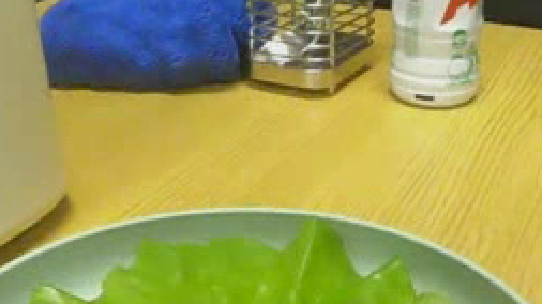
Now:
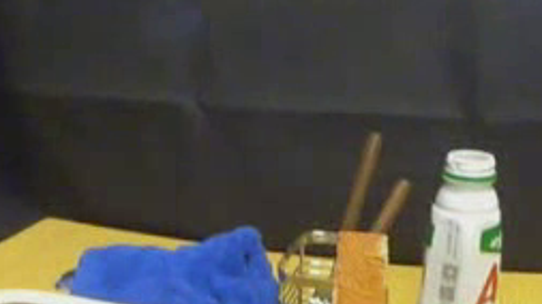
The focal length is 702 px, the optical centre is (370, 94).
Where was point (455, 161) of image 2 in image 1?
out of view
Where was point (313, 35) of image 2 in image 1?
out of view
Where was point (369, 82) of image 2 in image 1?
out of view
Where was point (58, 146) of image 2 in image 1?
out of view
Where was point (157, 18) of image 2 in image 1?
out of view
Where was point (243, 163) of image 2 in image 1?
out of view
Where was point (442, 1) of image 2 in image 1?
out of view
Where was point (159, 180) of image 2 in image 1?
out of view
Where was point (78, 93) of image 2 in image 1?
out of view
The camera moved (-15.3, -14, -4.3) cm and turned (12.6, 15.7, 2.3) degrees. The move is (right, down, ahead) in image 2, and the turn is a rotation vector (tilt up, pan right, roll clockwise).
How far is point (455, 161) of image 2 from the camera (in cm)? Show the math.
Match in image 1: out of view, so can't triangulate
Depth ≈ 50.2 cm
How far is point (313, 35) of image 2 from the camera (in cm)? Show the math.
Match in image 1: out of view, so can't triangulate
Depth ≈ 74.4 cm
